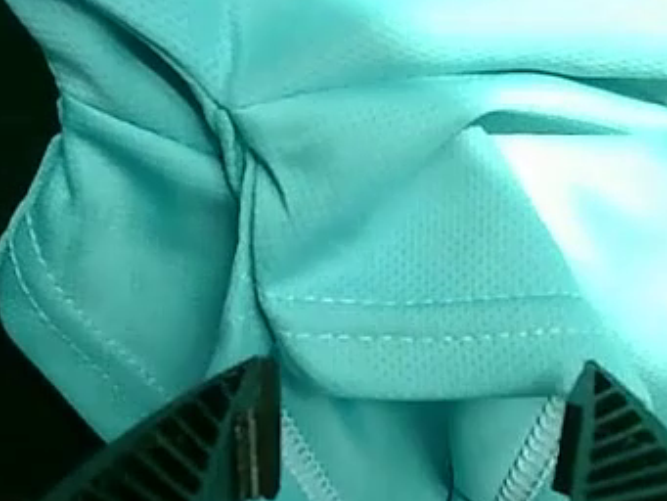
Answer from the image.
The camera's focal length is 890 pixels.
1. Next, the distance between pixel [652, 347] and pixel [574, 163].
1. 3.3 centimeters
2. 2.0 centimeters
1
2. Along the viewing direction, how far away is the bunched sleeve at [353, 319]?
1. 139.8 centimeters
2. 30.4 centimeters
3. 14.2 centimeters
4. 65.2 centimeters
3
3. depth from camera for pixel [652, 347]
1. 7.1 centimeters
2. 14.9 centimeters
2
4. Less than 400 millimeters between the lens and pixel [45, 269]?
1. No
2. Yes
2
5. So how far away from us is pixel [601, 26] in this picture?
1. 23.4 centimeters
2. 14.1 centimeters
2
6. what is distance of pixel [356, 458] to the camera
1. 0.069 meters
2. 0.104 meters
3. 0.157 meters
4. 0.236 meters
3
